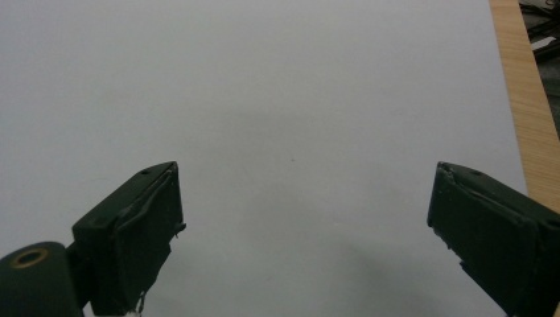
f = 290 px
> camera to the spot at column 66, row 115 distance pls
(in mm)
I'd estimate 167 mm.
> How much greater is the camera distance to the spot at column 209, row 19 than to the spot at column 351, row 275 in mm?
That's about 95 mm.
> Please report the distance between the lens and the spot at column 348, row 301. (in mm)
About 115 mm.
> How far does the spot at column 451, row 206 lie from the point of view of this shot in mm?
83 mm, roughly.
> distance camera the spot at column 176, row 248
(in mm)
Roughly 126 mm from the viewpoint.
> the camera and the spot at column 403, row 218 less than 200 mm apart?
yes
